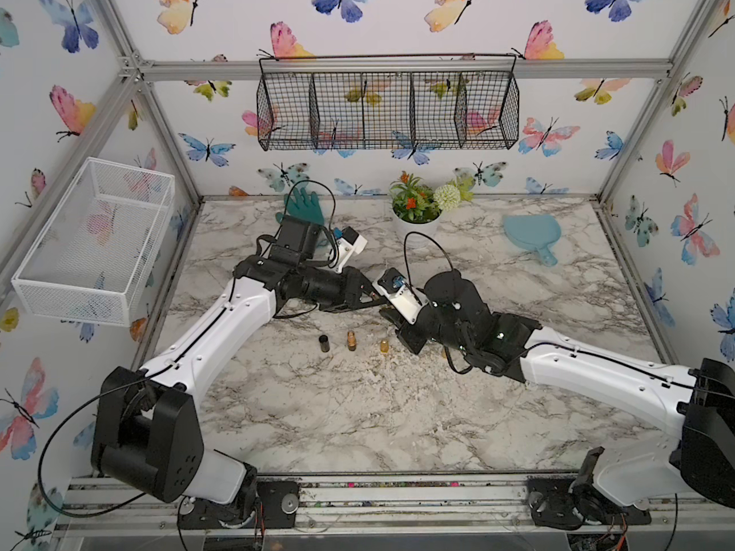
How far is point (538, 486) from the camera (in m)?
0.767
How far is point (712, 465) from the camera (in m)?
0.425
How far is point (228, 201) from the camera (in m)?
1.255
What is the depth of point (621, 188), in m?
1.208
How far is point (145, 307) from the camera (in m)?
1.048
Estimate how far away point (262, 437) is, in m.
0.832
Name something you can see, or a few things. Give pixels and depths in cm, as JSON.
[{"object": "artificial flower plant", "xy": [412, 200], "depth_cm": 100.3}]
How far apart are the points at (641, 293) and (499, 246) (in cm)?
36.9
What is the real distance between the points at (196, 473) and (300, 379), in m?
0.427
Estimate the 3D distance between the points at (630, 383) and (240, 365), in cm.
74.0
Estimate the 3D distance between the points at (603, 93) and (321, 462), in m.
1.025
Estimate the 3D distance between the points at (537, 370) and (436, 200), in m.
0.550
